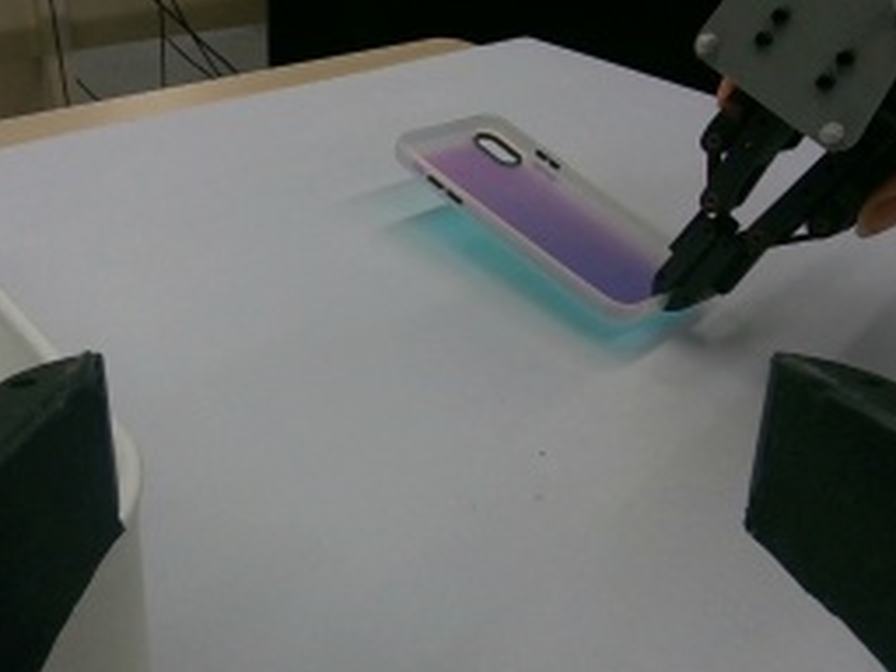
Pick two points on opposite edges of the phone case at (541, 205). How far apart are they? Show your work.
Real span ≈ 12.9 cm
Edge pixels: (434, 126), (648, 284)
Span in pixels = √((648 - 434)² + (284 - 126)²) = 266 px
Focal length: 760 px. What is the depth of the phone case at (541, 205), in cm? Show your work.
Distance from the camera = focal length × real span / span in pixels = 760 × 12.9 / 266 = 36.9 cm
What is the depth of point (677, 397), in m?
0.293
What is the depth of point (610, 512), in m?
0.241
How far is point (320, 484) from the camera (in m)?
0.239
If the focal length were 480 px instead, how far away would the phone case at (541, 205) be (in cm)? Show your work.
Distance from the camera = focal length × real span / span in pixels = 480 × 12.9 / 266 = 23.3 cm
